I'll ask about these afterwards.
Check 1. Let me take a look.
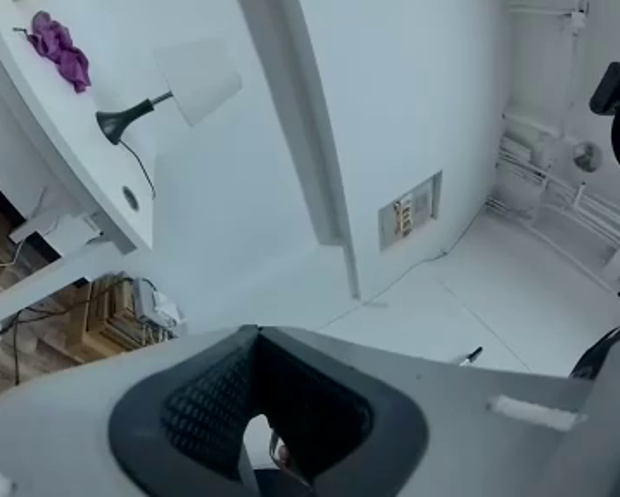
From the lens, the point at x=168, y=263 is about 117.3 cm away.
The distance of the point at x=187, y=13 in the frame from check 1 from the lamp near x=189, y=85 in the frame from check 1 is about 47.5 cm.
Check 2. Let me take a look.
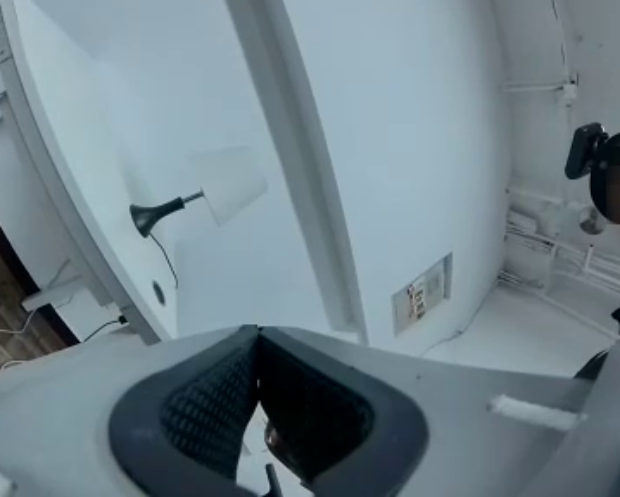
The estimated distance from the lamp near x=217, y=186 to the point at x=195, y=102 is 49.0 cm.
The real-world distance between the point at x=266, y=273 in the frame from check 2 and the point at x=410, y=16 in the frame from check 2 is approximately 141.2 cm.
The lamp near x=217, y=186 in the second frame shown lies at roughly 57.1 cm from the camera.
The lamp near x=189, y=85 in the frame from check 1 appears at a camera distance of 44.7 cm.
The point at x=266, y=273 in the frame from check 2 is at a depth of 122.8 cm.
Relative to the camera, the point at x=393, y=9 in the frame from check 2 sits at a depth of 88.5 cm.
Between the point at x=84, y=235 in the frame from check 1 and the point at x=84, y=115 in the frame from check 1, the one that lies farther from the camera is the point at x=84, y=235 in the frame from check 1.
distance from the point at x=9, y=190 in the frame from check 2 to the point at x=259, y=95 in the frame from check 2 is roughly 106.5 cm
